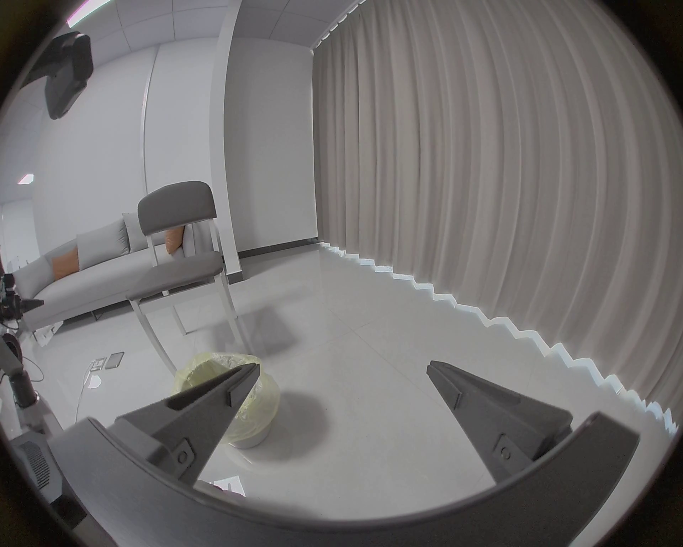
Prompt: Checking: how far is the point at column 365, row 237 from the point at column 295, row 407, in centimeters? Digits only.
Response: 150.5

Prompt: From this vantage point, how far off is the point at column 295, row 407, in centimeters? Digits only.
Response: 54.5

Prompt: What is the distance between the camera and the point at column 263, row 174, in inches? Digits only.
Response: 75.0

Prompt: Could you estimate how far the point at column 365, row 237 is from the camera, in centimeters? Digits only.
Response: 174.8

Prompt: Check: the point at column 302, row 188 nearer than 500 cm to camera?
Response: Yes.

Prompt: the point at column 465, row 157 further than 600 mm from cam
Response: Yes.

